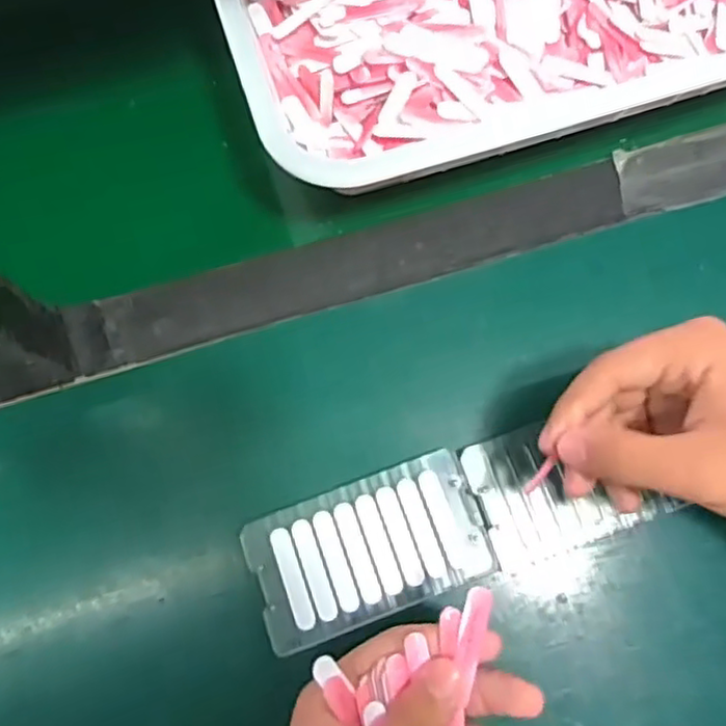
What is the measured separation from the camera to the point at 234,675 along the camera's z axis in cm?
37.1

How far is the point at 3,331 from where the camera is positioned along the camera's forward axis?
32.5 cm

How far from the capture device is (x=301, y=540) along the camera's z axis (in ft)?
1.227

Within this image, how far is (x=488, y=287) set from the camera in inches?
15.59

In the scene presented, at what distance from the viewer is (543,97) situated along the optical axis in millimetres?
384

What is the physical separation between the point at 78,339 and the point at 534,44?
313 mm

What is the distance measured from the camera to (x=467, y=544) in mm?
377

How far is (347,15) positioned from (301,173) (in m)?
0.108

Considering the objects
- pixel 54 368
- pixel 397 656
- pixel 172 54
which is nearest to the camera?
pixel 397 656

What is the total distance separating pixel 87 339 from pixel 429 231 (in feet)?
0.689

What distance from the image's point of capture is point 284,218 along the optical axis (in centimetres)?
50.8

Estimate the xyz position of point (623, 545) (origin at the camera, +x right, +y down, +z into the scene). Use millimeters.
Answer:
(139, 95, 379)

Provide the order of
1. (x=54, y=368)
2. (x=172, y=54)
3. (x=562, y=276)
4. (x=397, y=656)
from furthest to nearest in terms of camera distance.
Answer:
(x=172, y=54)
(x=562, y=276)
(x=54, y=368)
(x=397, y=656)

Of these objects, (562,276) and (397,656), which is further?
(562,276)

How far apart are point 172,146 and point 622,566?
17.20 inches

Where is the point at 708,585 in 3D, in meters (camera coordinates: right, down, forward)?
(0.182, 0.115, 0.377)

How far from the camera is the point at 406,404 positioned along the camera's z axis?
39.2cm

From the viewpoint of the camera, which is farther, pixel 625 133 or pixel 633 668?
pixel 625 133

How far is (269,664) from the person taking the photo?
0.367m

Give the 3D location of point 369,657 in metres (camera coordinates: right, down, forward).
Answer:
(0.002, 0.126, 0.314)

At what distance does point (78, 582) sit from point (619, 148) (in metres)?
0.406

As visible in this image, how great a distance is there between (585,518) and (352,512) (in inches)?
4.95

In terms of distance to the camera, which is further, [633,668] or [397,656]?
[633,668]
